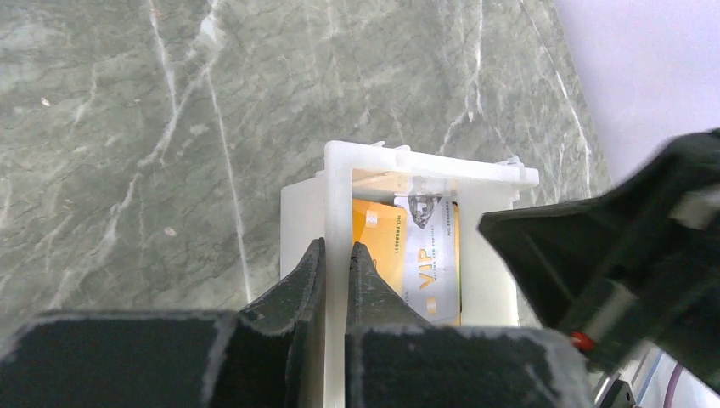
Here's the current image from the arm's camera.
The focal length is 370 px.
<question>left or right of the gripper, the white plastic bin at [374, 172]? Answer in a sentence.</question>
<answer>The lateral correction needed for the white plastic bin at [374, 172] is to the right.</answer>
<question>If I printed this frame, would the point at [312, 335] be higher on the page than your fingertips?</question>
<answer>No.</answer>
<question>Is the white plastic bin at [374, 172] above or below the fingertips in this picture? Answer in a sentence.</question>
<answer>The white plastic bin at [374, 172] appears above the fingertips in the picture.</answer>
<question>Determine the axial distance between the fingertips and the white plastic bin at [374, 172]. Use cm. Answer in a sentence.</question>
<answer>Projected onto the approach axis, the distance from the fingertips to the white plastic bin at [374, 172] comes to 2.8 cm.</answer>
